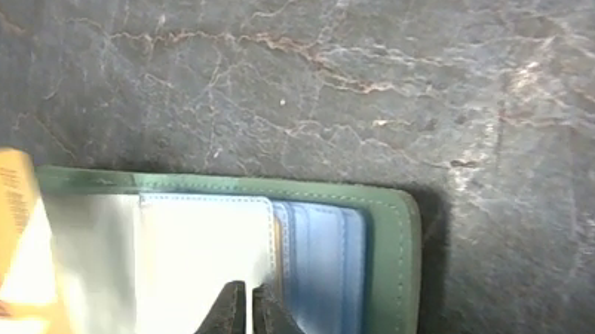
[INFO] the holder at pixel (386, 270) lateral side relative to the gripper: right
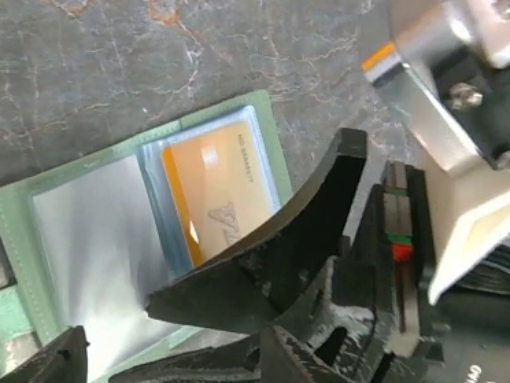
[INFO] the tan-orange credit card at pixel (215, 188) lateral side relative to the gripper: right
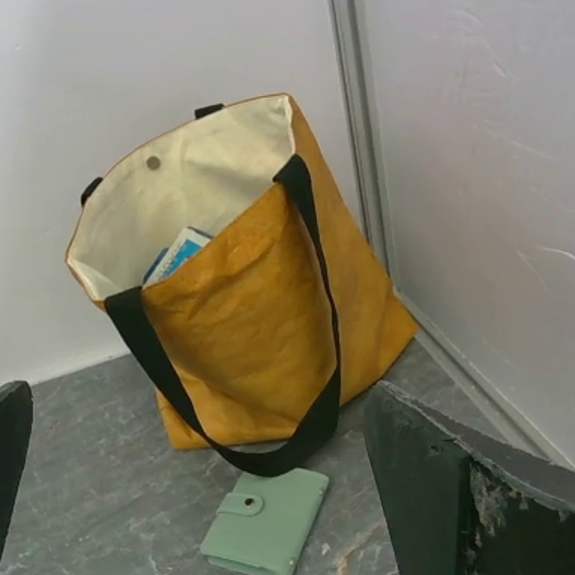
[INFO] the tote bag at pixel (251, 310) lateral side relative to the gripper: right
